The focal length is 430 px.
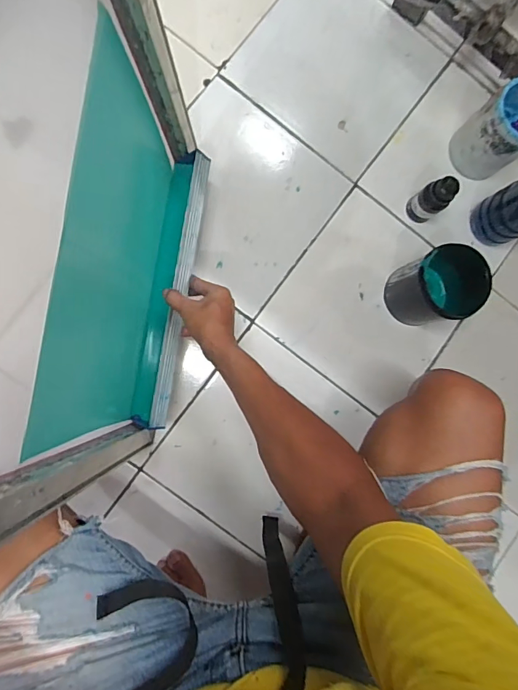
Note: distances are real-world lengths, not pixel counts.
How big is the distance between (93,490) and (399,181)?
0.732 m

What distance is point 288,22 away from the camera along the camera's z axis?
739 mm

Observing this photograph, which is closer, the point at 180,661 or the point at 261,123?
the point at 180,661

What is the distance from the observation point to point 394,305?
740 millimetres

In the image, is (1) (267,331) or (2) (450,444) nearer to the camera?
(2) (450,444)

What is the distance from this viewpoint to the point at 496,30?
2.263 feet

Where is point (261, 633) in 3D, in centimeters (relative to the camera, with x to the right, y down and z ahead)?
(0.3, 28.2, 42.1)

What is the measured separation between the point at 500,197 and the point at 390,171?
0.181m

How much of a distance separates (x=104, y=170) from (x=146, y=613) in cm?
44.9

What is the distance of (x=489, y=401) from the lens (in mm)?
451

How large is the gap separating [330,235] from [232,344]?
1.048ft

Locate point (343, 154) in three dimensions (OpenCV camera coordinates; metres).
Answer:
(0.148, -0.334, 0.752)

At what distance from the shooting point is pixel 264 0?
28.95 inches

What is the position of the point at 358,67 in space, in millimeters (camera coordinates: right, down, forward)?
(177, -490, 762)

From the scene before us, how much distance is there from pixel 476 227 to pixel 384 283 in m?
0.190

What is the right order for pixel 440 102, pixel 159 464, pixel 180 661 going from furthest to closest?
pixel 440 102
pixel 159 464
pixel 180 661

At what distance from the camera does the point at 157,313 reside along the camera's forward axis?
0.663 meters

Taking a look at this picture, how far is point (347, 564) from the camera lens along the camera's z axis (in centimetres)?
32.9

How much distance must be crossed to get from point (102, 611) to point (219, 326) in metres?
0.323

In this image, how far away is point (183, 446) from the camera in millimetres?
699

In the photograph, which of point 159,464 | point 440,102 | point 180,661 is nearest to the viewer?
point 180,661

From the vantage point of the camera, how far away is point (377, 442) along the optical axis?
18.61 inches
